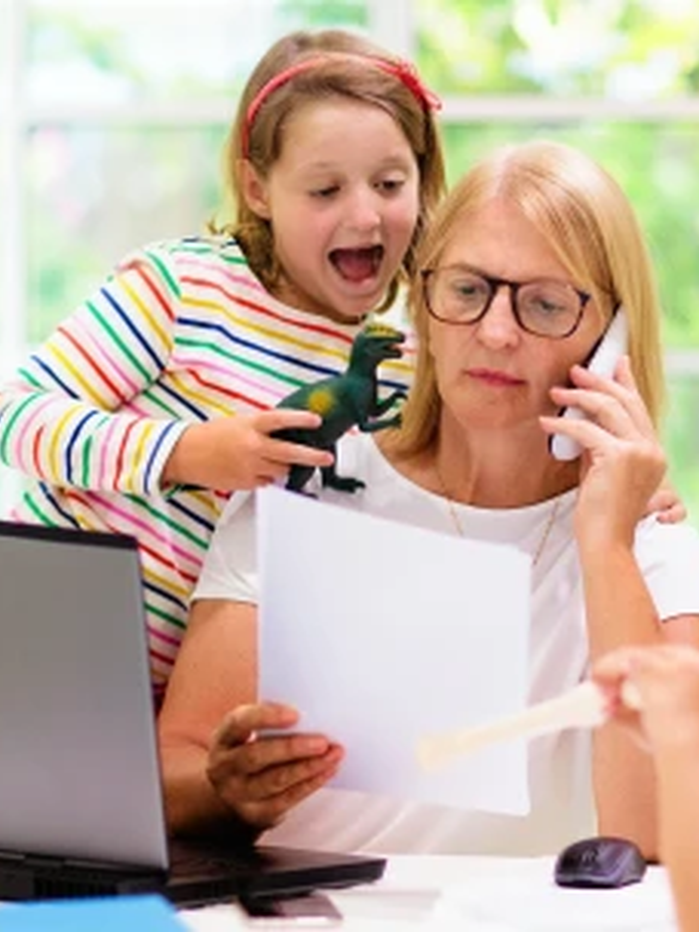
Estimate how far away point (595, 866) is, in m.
2.18
